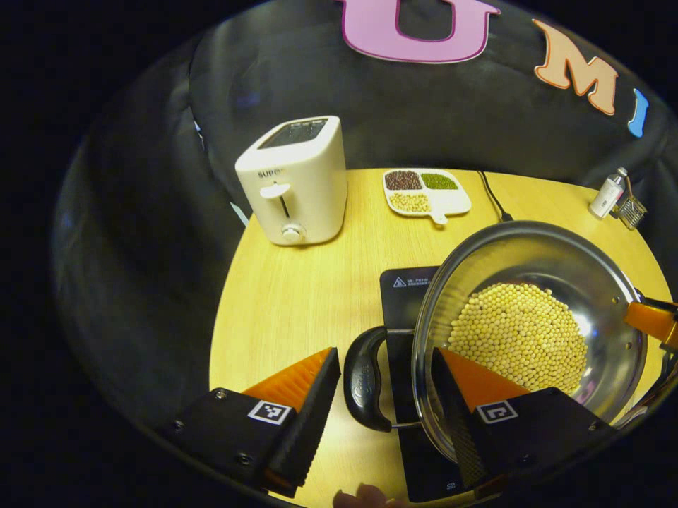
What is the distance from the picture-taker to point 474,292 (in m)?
0.181

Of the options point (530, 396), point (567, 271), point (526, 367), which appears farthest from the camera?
point (567, 271)

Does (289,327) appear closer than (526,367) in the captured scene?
No

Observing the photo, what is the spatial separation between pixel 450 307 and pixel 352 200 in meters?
0.287

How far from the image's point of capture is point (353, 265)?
0.992ft

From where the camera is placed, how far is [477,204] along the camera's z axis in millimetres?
358

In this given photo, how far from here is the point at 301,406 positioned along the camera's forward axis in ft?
0.254

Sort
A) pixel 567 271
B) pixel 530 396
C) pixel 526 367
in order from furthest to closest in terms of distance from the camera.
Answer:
pixel 567 271 → pixel 526 367 → pixel 530 396

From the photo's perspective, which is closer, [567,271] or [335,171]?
[567,271]

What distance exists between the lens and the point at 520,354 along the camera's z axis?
0.132m

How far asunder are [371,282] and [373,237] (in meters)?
0.086

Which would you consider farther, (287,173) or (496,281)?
(287,173)

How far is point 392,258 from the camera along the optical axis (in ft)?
0.989

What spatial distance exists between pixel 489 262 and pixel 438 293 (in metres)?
0.084

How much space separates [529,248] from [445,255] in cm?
13.9

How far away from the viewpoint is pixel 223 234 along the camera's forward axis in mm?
530

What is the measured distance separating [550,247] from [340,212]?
0.275 meters

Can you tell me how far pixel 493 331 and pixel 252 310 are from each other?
0.917ft

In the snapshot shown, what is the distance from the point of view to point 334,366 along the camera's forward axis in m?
0.128

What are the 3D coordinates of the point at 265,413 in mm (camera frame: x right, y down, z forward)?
(-33, 68, 63)

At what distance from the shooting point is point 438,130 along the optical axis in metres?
0.356

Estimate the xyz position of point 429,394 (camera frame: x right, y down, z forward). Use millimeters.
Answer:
(46, 90, 96)

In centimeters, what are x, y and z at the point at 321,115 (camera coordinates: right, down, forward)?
(-4.9, -29.9, 35.8)
